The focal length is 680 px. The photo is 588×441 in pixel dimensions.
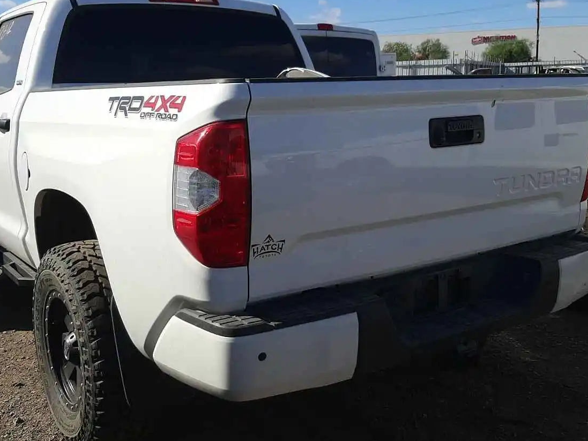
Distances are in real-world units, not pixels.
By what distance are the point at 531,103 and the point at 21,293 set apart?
424 cm

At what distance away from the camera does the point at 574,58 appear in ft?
225

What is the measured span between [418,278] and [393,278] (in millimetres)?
123

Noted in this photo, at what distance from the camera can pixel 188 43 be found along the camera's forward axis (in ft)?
13.0

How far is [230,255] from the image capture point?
2.18m

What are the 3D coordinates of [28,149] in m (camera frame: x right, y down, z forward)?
(-1.31, -0.35, 3.29)

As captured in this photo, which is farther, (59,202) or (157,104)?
(59,202)

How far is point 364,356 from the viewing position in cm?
237

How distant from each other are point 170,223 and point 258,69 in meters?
2.24

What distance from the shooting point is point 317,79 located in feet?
7.62

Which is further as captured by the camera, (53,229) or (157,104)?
(53,229)

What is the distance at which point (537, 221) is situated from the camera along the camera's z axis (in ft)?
10.3

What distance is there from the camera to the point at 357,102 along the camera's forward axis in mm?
2366

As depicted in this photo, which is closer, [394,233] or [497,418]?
[394,233]

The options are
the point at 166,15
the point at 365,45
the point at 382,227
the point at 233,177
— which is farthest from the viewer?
the point at 365,45

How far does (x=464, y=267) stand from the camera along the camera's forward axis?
112 inches

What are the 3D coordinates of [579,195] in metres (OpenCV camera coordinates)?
(1.36, -0.12, 3.30)

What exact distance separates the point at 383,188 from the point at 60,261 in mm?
1404

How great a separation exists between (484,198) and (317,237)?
0.87 m

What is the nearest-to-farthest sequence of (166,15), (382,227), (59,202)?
1. (382,227)
2. (59,202)
3. (166,15)

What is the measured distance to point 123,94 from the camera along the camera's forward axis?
2576 millimetres

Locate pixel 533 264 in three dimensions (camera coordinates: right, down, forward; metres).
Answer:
(1.01, 0.19, 2.91)

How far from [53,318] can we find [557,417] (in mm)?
2538
